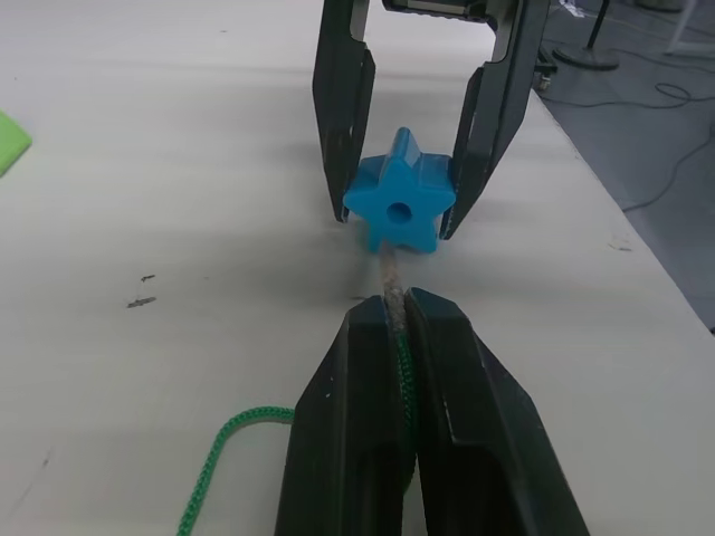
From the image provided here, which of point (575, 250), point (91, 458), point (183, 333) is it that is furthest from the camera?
point (575, 250)

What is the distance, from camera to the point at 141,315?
12.1 centimetres

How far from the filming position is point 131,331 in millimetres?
117

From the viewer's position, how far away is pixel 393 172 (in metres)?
0.126

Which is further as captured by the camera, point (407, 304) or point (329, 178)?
point (329, 178)

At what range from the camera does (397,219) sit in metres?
0.136

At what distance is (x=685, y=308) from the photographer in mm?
134

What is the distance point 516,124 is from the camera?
0.124 m

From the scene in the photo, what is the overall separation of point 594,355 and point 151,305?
0.123 m

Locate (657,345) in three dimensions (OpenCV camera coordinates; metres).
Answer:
(0.084, 0.022, 0.123)

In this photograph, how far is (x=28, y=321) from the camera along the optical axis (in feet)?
0.389

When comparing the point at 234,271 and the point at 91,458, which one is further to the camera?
the point at 234,271

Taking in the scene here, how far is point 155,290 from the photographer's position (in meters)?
0.128

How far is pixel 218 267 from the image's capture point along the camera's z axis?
0.136 m

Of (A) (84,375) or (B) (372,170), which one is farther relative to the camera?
(B) (372,170)

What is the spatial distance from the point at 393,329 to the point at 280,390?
1.53 inches

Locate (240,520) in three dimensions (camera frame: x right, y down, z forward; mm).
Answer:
(-23, 50, 86)

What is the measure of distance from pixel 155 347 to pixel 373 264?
0.218 feet

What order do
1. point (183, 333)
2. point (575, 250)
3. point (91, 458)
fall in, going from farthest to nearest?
point (575, 250) → point (183, 333) → point (91, 458)

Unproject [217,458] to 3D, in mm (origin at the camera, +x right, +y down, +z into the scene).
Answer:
(-30, 41, 94)

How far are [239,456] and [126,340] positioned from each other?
46 mm

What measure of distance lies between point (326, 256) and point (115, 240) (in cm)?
6.9

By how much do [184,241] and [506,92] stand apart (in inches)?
4.24
